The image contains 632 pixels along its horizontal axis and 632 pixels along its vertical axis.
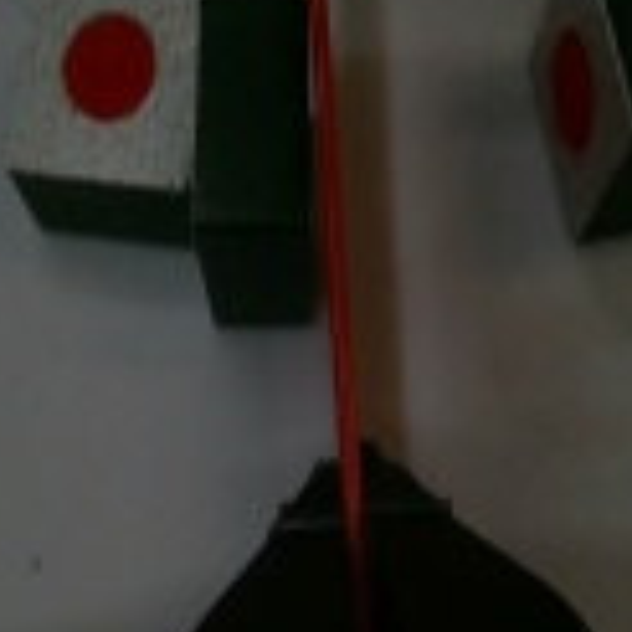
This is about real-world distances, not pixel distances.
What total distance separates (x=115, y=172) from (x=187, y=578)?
54 millimetres

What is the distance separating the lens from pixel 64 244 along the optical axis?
0.153 metres

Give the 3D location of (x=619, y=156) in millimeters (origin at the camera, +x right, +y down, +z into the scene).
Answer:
(50, -20, 132)

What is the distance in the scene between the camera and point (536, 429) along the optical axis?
0.145m

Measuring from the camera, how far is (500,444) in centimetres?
14.5

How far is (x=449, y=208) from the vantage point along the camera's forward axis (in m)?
0.157

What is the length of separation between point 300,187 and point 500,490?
0.056 meters

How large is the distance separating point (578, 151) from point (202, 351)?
0.244 ft

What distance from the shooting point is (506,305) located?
152mm

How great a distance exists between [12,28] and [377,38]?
0.075 metres

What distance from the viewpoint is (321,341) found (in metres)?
0.150

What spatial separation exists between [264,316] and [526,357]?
50 mm

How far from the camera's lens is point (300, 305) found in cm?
14.4

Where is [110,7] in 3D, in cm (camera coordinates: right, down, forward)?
(-3.7, -4.1, 14.5)

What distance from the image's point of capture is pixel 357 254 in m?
0.155

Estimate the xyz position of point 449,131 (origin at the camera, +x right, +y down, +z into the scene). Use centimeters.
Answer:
(2.7, -2.8, 16.2)

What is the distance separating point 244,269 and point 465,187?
1.99 inches

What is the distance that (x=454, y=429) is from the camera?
0.146m
